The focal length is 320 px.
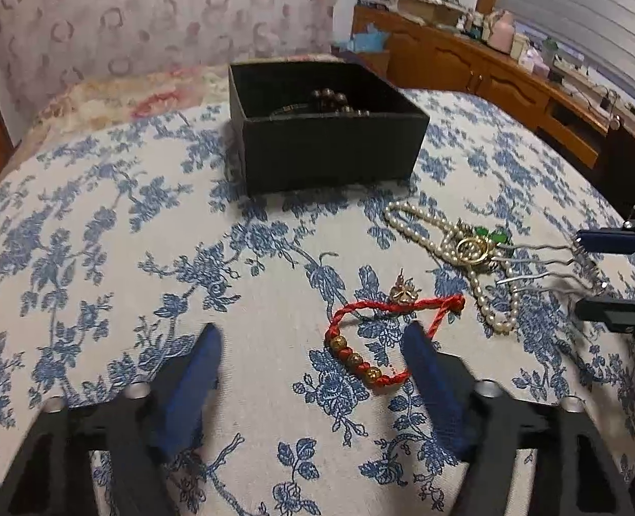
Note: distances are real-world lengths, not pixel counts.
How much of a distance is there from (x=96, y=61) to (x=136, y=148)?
6.168ft

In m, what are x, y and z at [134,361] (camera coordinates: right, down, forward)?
(-0.087, 0.051, 0.127)

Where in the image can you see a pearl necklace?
(447,250)

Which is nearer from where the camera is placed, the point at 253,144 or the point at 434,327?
the point at 434,327

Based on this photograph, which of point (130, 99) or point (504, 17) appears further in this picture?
point (504, 17)

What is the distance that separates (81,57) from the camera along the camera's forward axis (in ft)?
3.865

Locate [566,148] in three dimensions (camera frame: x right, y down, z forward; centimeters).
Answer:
(103.9, -44.1, 94.3)

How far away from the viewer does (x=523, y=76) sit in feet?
3.243

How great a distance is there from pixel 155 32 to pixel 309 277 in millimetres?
2016

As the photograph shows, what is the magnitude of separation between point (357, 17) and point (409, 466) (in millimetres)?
2450

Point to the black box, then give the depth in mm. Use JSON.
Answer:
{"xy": [330, 153], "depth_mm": 197}

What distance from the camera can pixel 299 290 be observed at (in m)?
0.165

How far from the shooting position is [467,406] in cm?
7.2

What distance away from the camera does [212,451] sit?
0.355 feet

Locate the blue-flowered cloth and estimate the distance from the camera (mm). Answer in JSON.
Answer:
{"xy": [109, 255], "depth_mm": 163}

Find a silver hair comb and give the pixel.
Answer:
[590, 266]

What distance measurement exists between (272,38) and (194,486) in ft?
7.331

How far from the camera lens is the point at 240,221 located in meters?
0.193

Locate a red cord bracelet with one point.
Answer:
(381,338)

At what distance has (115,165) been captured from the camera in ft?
0.721

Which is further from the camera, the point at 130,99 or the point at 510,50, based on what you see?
the point at 510,50

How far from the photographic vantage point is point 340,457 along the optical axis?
113 millimetres
